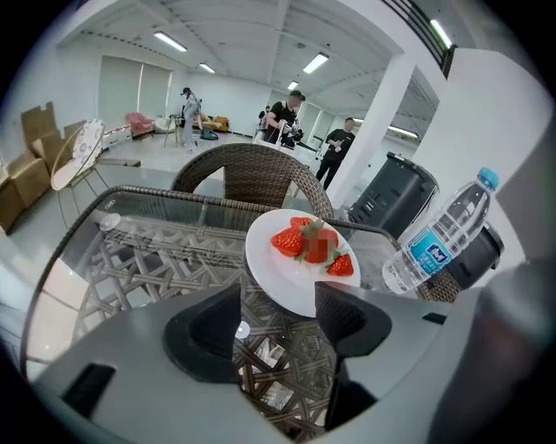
What's the depth to point x=266, y=175? 50.2 cm
Need depth of point x=244, y=104 from the camera. 400.5 cm
Of point x=325, y=160 and point x=246, y=277, which has the smaller depth? point x=246, y=277
the depth at point x=340, y=270? 13.8 cm
